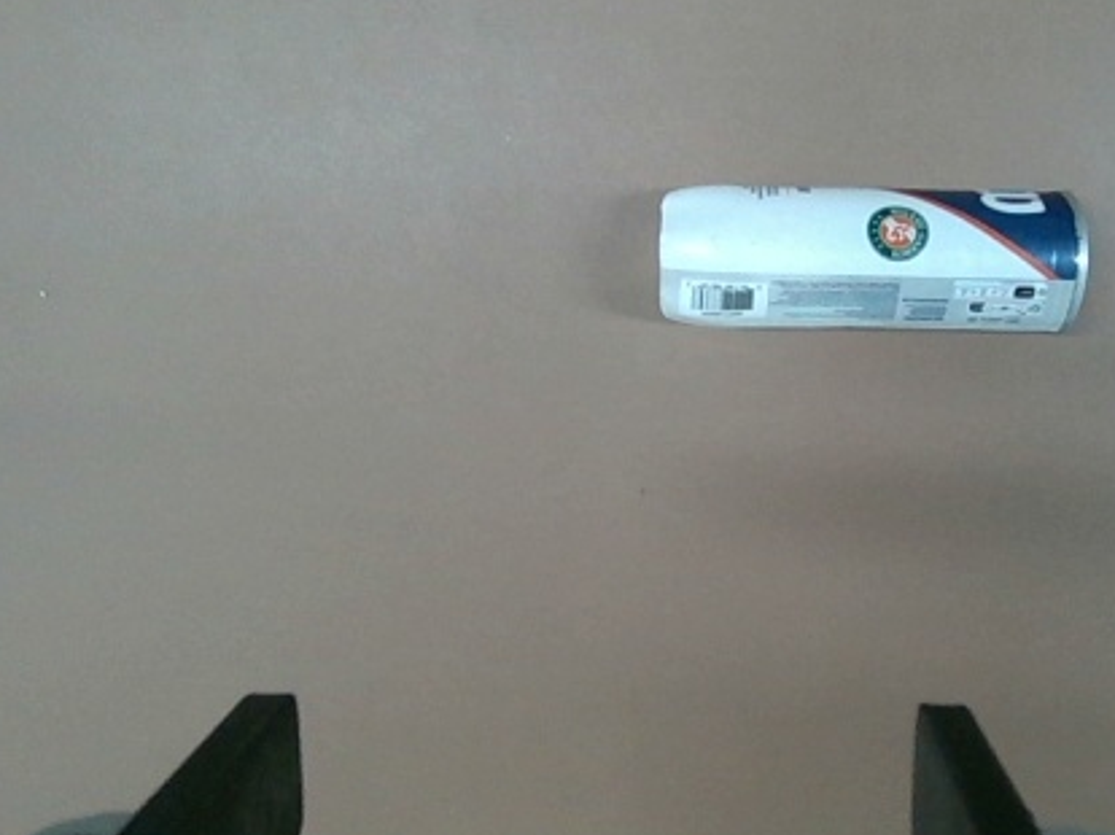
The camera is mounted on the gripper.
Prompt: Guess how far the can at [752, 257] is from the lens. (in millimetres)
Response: 516 millimetres.

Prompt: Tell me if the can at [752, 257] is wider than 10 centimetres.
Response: No.

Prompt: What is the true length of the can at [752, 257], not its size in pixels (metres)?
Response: 0.210 metres.

